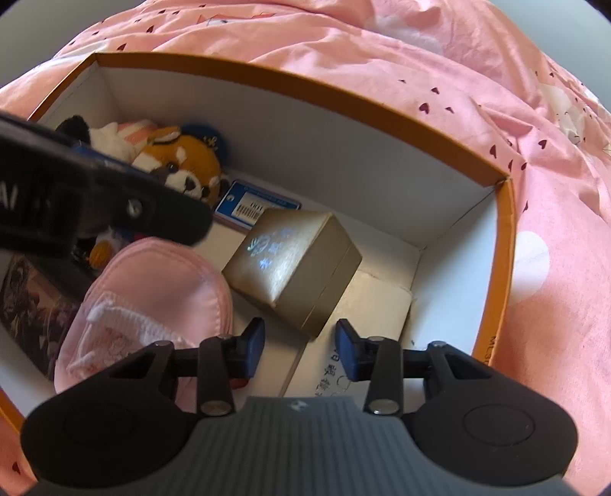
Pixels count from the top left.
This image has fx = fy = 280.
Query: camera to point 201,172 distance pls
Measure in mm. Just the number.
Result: 175
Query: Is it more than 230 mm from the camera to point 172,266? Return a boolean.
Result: false
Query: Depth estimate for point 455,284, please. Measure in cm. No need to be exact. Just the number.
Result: 14
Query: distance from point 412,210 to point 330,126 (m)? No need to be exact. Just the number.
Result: 0.08
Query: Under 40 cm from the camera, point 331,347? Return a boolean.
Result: true
